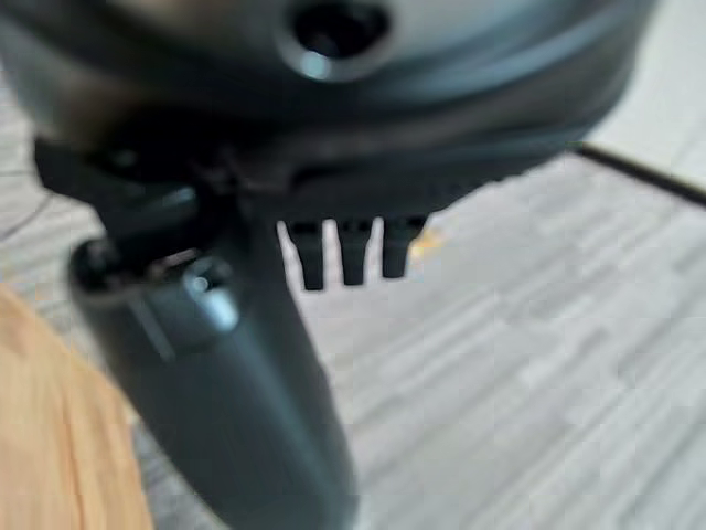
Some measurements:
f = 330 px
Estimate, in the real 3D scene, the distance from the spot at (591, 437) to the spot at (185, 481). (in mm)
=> 766 mm
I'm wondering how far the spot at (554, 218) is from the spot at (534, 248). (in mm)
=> 159 mm
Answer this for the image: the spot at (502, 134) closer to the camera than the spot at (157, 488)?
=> yes
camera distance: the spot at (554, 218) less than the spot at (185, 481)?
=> no
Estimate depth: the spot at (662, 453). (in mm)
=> 589 mm
